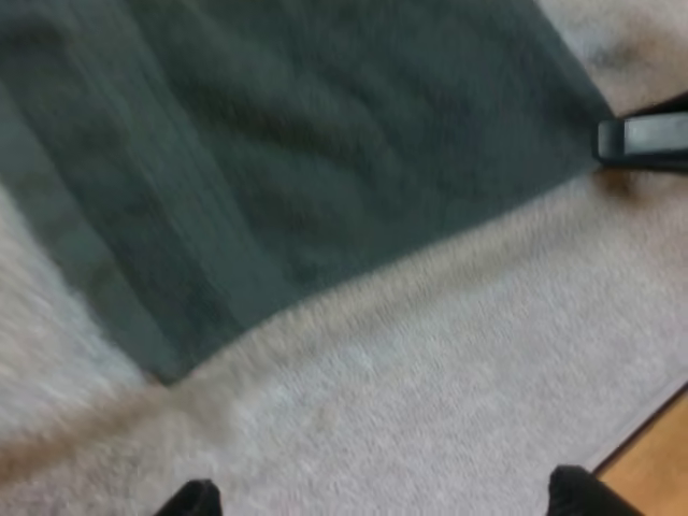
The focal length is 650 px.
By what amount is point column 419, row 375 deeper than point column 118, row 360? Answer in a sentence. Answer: Along the optical axis, point column 419, row 375 is offset behind point column 118, row 360 by 6.4 centimeters.
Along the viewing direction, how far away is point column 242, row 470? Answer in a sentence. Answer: Point column 242, row 470 is at a depth of 24.7 centimeters.
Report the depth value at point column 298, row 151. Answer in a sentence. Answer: From the look of it, point column 298, row 151 is 27.3 centimeters from the camera.
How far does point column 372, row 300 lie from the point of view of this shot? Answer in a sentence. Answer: Relative to the camera, point column 372, row 300 sits at a depth of 28.4 centimeters.
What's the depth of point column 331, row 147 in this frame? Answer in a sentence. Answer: The estimated depth of point column 331, row 147 from the camera is 28.1 centimeters.
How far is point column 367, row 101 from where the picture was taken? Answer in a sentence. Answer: Point column 367, row 101 sits 29.3 centimeters from the camera.
